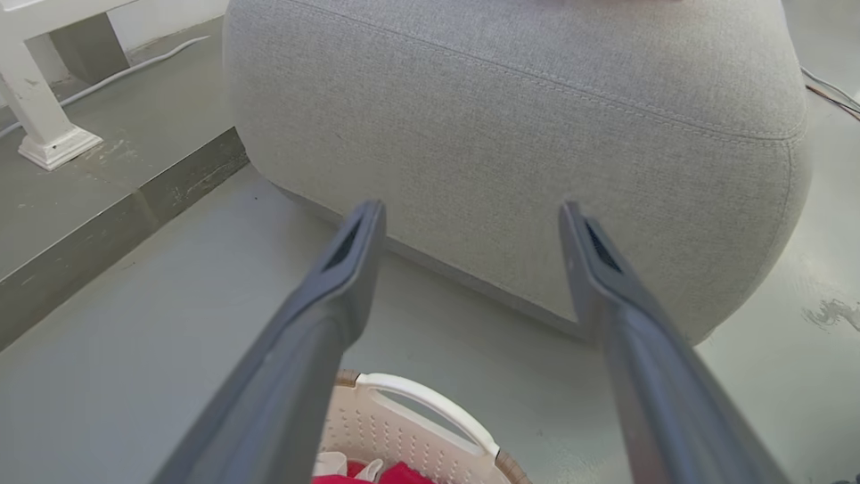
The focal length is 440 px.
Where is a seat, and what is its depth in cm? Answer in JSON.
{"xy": [510, 89], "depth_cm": 31.4}
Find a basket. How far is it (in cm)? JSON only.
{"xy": [421, 429], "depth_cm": 31.3}
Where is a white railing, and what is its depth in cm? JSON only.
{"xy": [20, 9], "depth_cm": 44.2}
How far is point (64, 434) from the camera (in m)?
0.381
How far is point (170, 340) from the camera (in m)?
0.458
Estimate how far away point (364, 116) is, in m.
0.361
